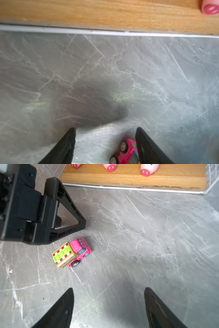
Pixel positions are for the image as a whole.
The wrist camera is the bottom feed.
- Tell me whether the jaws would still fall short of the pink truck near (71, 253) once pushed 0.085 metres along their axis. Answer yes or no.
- No
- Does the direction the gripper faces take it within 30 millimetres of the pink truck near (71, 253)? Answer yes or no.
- No
